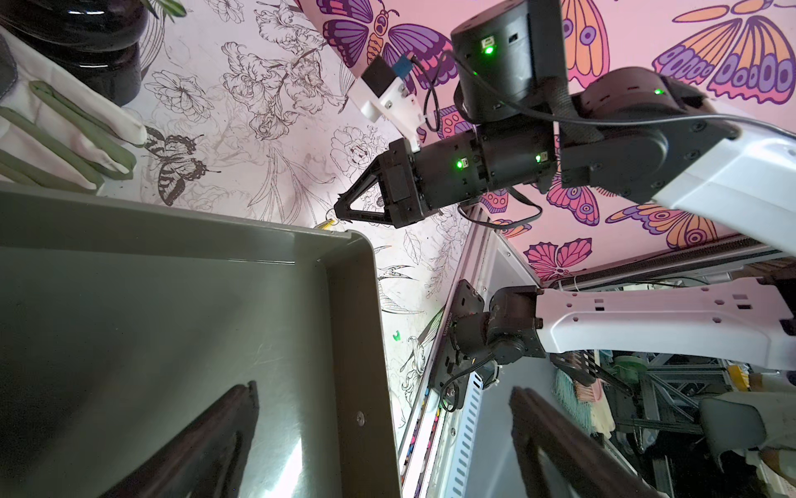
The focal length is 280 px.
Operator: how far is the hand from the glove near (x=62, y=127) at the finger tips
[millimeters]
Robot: The glove near (x=62, y=127) is 333 millimeters away.
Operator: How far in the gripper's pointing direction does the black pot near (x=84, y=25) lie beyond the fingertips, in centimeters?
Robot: About 19.8 centimeters.
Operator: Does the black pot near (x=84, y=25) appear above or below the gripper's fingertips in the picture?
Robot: In the picture, the black pot near (x=84, y=25) is above the gripper's fingertips.
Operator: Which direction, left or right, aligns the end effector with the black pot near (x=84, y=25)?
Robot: Looks like left.
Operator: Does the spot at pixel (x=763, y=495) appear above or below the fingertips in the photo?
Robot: In the photo, the spot at pixel (x=763, y=495) is below the fingertips.
